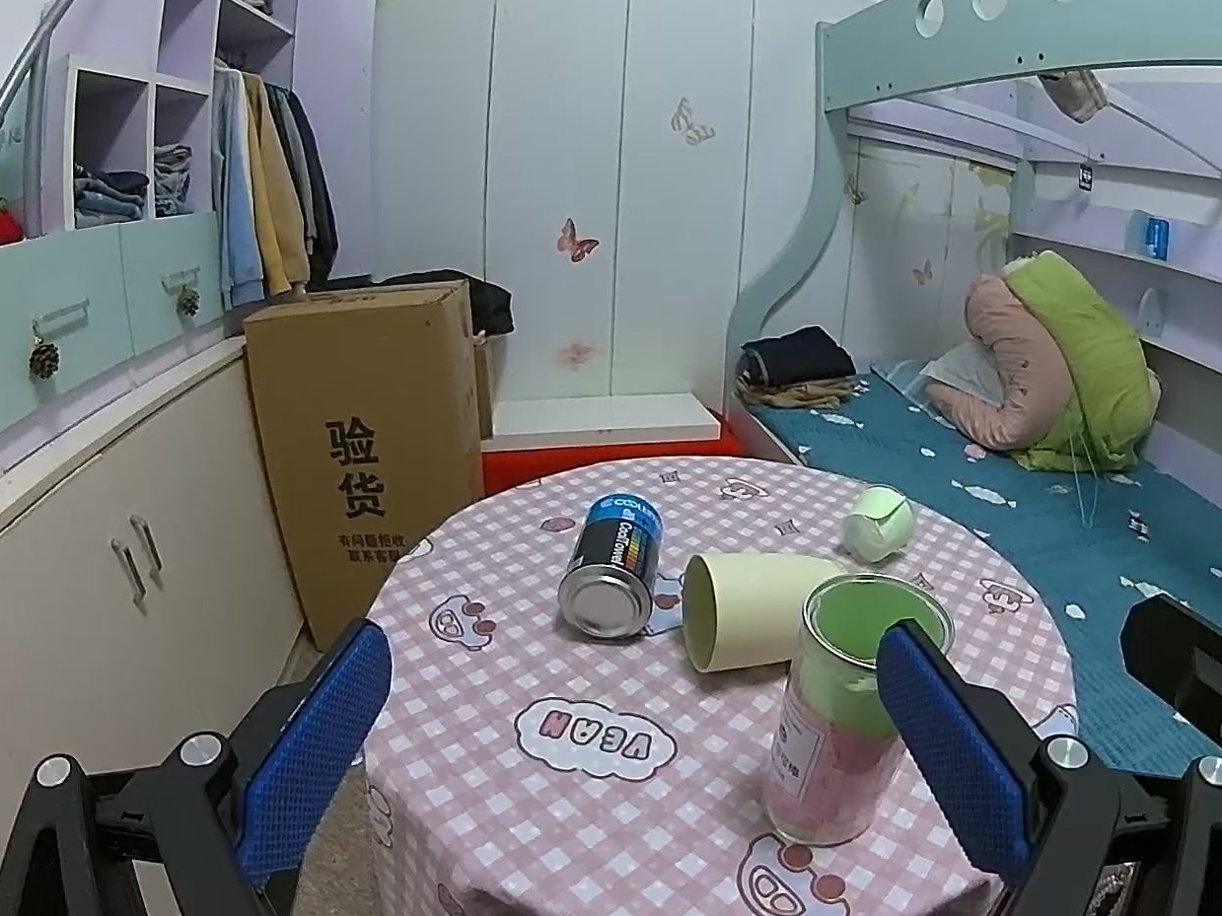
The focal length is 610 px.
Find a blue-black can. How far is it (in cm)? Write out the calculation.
Position in the image: (615, 564)
Endpoints: (569, 559), (657, 573)
Apparent size = √((657 - 569)² + (573 - 559)²) = 89 px
Real size ≈ 6.3 cm
Depth = focal length · real size / apparent size = 610 · 6.3 / 89 = 43.2 cm
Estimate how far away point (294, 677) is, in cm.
120.3
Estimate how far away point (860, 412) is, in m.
1.732
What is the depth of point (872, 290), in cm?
194.9
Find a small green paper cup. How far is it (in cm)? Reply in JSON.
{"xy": [879, 522], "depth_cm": 48.7}
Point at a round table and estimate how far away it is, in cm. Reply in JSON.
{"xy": [591, 801], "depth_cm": 29.4}
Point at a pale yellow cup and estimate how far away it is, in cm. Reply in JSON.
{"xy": [754, 613], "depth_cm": 35.9}
